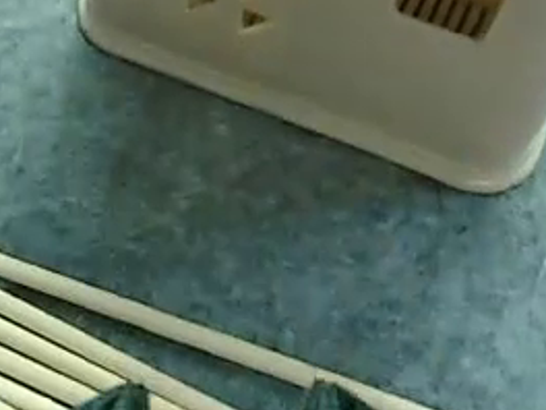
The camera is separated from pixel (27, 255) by 24.5 centimeters.
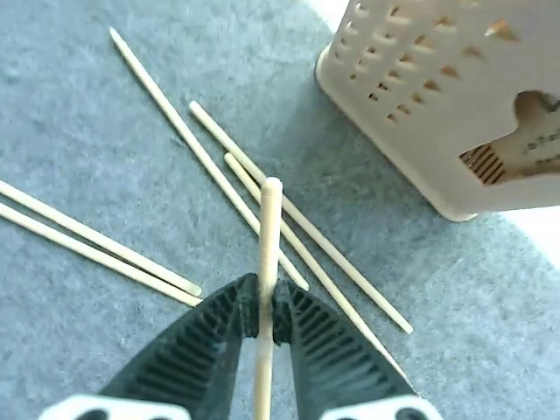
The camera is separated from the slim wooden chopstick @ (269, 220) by 12.2 centimeters.
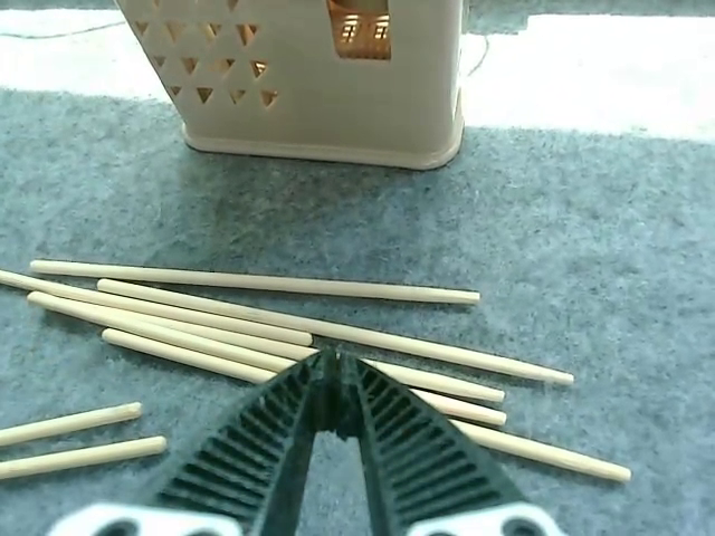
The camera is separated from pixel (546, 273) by 20.2 centimeters.
